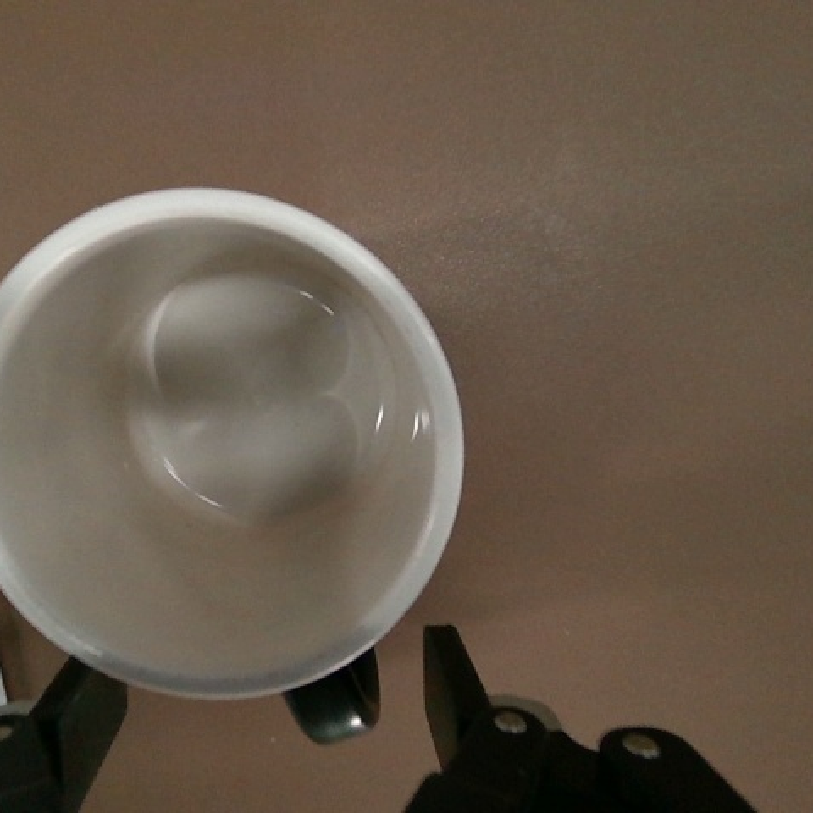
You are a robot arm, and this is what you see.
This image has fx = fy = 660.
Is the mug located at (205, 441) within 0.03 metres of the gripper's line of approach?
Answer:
no
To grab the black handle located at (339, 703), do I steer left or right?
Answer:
right
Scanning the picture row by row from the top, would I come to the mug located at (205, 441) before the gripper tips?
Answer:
yes
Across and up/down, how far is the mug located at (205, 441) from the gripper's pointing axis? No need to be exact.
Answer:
left by 2 centimetres, up by 4 centimetres
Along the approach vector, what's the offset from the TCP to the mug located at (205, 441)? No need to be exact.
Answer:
5 centimetres
